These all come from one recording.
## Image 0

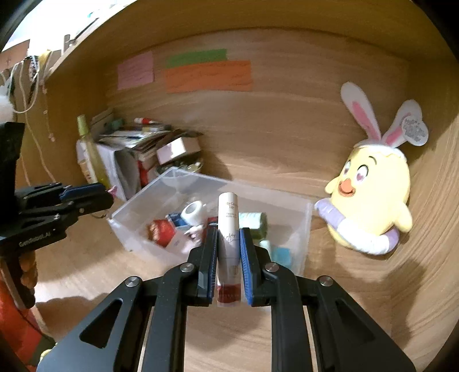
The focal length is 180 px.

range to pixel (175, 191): 34.6 centimetres.
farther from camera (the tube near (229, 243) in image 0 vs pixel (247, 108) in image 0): Pixel (247, 108) in image 0.
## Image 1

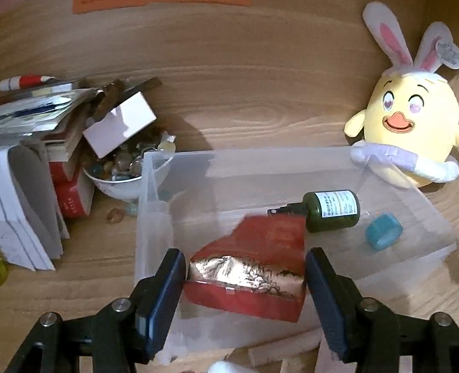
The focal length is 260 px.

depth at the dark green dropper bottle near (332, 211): 24.0 centimetres.
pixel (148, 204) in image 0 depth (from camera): 28.3 centimetres.
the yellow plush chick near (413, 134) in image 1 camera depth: 27.2 centimetres.
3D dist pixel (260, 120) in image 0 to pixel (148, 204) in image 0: 26.0 centimetres.
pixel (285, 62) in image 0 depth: 24.4 centimetres.
